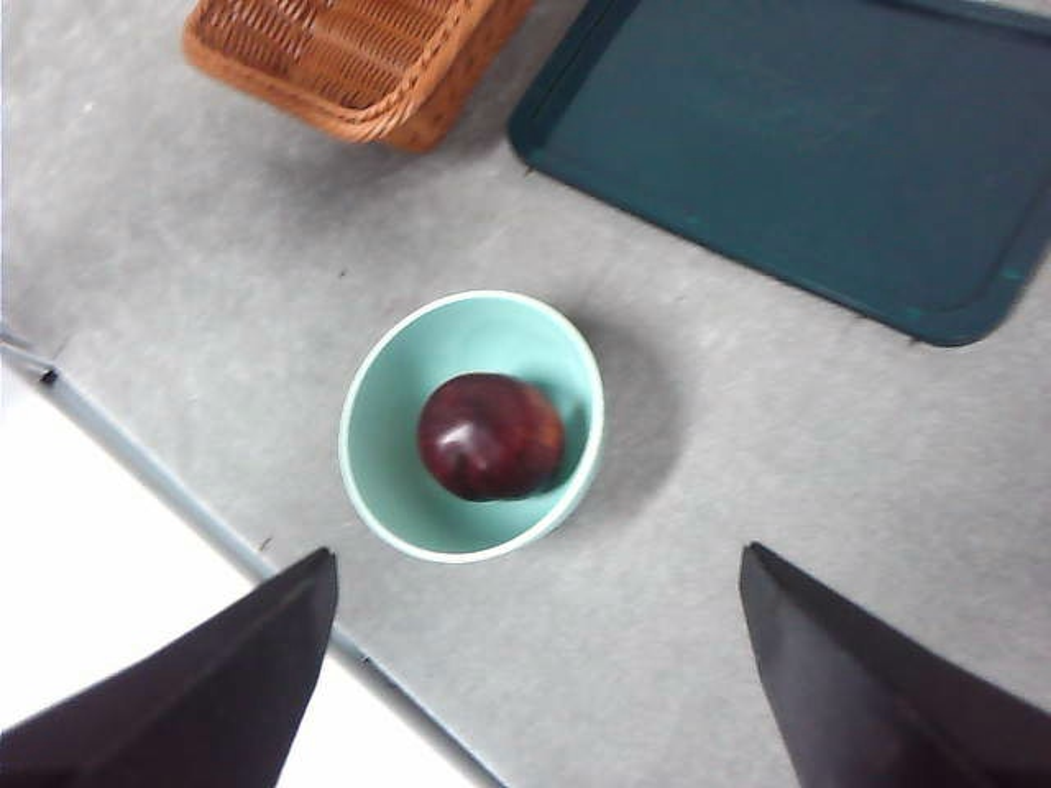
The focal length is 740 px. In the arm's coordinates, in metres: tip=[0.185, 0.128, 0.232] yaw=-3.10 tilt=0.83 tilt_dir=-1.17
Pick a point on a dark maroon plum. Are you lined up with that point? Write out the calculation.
Dark maroon plum: at (490, 435)
Spot straight below the gripper: (719, 650)
Offset right in the image ≈ -0.077 m
Offset up in the image ≈ 0.081 m
Image right, in the arm's axes = (cos(yaw), sin(yaw)) = (cos(-3.10), sin(-3.10)) = (-0.999, -0.042)
Image up, in the arm's axes = (-sin(yaw), cos(yaw)) = (0.042, -0.999)
Move = offset right × image right + offset up × image up = -0.077 × (-0.999, -0.042) + 0.081 × (0.042, -0.999) = (0.080, -0.078) m
Target = tip + move = (0.185, 0.128) + (0.080, -0.078) = (0.265, 0.050) m
Length of the move = √(0.080² + (-0.078)²) = 0.112 m
Lined up (within 0.02 m)? 0.112 ≥ 0.02, so no
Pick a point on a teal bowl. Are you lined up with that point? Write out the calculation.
Teal bowl: at (483, 329)
Spot straight below the gripper: (719, 650)
Offset right in the image ≈ -0.091 m
Offset up in the image ≈ 0.143 m
Image right, in the arm's axes = (cos(yaw), sin(yaw)) = (cos(-3.10), sin(-3.10)) = (-0.999, -0.042)
Image up, in the arm's axes = (-sin(yaw), cos(yaw)) = (0.042, -0.999)
Move = offset right × image right + offset up × image up = -0.091 × (-0.999, -0.042) + 0.143 × (0.042, -0.999) = (0.097, -0.139) m
Target = tip + move = (0.185, 0.128) + (0.097, -0.139) = (0.282, -0.011) m
Length of the move = √(0.097² + (-0.139)²) = 0.169 m
Lined up (within 0.02 m)? 0.169 ≥ 0.02, so no
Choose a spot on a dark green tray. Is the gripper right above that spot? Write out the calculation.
Dark green tray: at (848, 146)
Spot straight below the gripper: (719, 650)
Offset right in the image ≈ 0.080 m
Offset up in the image ≈ 0.224 m
Image right, in the arm's axes = (cos(yaw), sin(yaw)) = (cos(-3.10), sin(-3.10)) = (-0.999, -0.042)
Image up, in the arm's axes = (-sin(yaw), cos(yaw)) = (0.042, -0.999)
Move = offset right × image right + offset up × image up = 0.080 × (-0.999, -0.042) + 0.224 × (0.042, -0.999) = (-0.071, -0.227) m
Target = tip + move = (0.185, 0.128) + (-0.071, -0.227) = (0.114, -0.099) m
Length of the move = √((-0.071)² + (-0.227)²) = 0.238 m
Lined up (within 0.02 m)? 0.238 ≥ 0.02, so no
